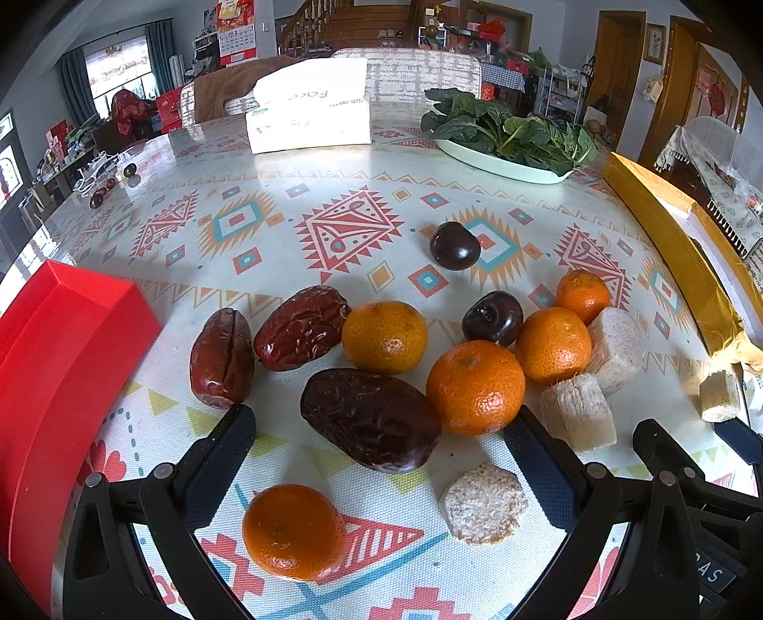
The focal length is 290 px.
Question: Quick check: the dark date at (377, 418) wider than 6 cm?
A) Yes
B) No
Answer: B

